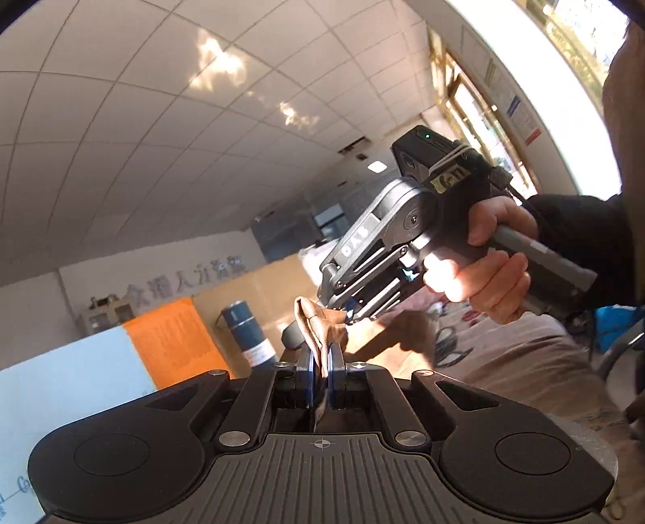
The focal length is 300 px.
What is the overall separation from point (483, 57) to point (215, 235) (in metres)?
5.48

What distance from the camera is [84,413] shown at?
302mm

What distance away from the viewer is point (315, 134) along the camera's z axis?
12.825 feet

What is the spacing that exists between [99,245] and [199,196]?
62.37 inches

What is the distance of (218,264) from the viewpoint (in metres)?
5.44

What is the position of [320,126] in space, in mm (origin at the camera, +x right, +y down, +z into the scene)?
(-48, -2055, 3749)

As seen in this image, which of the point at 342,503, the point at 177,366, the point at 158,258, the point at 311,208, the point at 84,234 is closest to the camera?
the point at 342,503

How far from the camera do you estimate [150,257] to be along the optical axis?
424.9cm

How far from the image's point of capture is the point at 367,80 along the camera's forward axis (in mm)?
3030

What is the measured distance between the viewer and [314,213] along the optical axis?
247.07 inches

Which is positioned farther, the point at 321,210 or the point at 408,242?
the point at 321,210

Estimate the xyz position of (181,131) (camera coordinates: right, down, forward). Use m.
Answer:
(-1.316, -1.356, 2.330)

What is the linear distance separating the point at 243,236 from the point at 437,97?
472.9 centimetres

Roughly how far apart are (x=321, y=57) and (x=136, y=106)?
1704 millimetres

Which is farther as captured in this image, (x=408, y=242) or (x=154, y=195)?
(x=154, y=195)

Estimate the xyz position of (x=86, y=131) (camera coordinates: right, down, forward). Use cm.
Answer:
(-176.8, -108.6, 151.3)

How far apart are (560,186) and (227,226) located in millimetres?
5578

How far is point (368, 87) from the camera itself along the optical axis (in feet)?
10.52

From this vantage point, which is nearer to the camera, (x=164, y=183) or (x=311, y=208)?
(x=164, y=183)

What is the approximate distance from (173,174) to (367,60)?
2477mm

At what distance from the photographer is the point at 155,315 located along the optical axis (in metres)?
0.57

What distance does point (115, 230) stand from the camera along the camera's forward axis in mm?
3174

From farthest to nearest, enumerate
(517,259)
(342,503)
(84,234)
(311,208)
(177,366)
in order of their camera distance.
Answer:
(311,208)
(84,234)
(177,366)
(517,259)
(342,503)
